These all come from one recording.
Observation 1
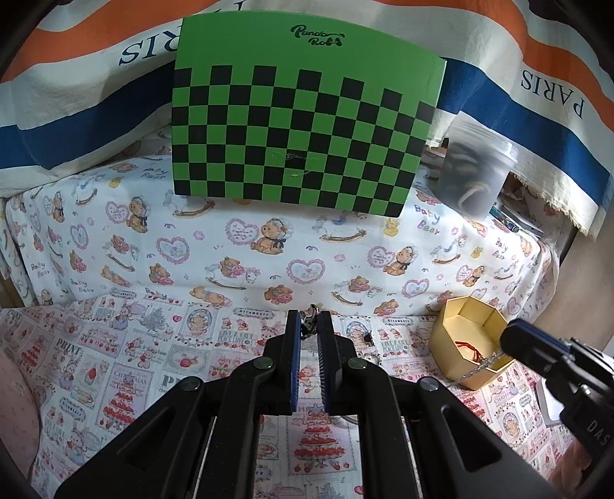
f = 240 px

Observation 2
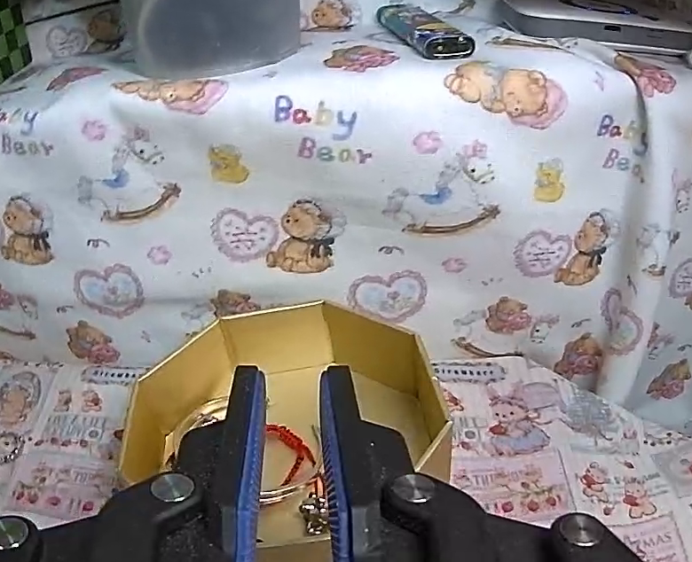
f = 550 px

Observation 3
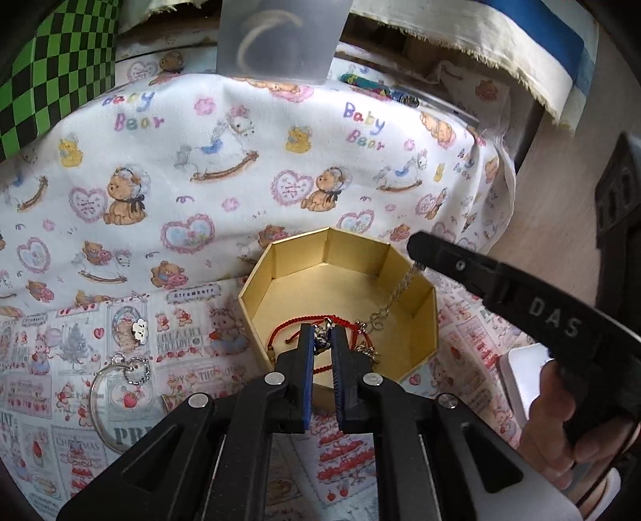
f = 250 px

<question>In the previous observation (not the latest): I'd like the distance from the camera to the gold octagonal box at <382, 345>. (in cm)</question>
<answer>23.3</answer>
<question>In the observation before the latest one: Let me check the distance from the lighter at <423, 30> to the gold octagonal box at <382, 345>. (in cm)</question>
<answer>13.4</answer>
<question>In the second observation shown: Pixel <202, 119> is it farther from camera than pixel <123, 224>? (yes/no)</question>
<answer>no</answer>
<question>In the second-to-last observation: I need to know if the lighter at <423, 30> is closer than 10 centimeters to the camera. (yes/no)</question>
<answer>no</answer>
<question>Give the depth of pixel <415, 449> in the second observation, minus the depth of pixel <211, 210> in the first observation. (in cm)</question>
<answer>3.5</answer>
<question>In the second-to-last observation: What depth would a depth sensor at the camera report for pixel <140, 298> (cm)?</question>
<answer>24.5</answer>
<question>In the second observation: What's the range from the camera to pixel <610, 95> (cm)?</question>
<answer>19.1</answer>
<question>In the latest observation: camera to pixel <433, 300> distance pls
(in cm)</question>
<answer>14.8</answer>
